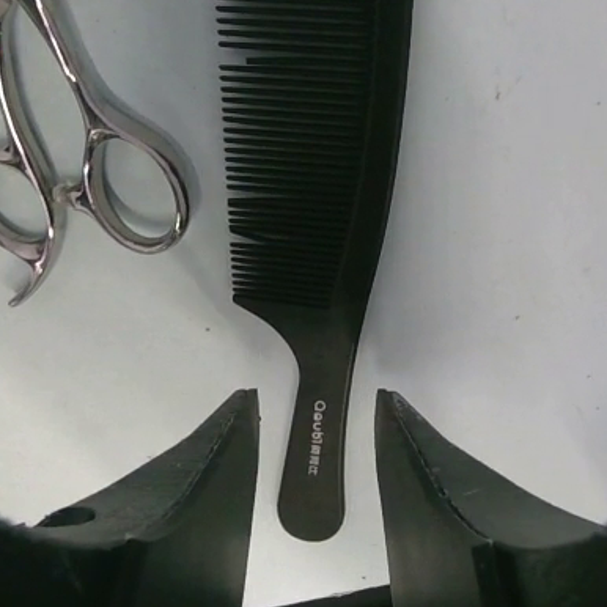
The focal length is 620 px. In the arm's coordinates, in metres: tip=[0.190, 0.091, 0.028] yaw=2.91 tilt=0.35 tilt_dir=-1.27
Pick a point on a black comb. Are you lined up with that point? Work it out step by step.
Black comb: pixel (316, 24)
Where the gripper would land: (326, 372)
Offset right in the image ≈ -0.001 m
Offset up in the image ≈ 0.082 m
Image right, in the arm's axes = (cos(yaw), sin(yaw)) = (cos(2.91), sin(2.91)) = (-0.973, 0.230)
Image up, in the arm's axes = (-sin(yaw), cos(yaw)) = (-0.230, -0.973)
Move = offset right × image right + offset up × image up = -0.001 × (-0.973, 0.230) + 0.082 × (-0.230, -0.973) = (-0.018, -0.080) m
Goal = tip + move = (0.190, 0.091) + (-0.018, -0.080) = (0.172, 0.011) m
Length of the move = √((-0.018)² + (-0.080)²) = 0.082 m
Lined up (within 0.02 m)? 0.082 ≥ 0.02, so no
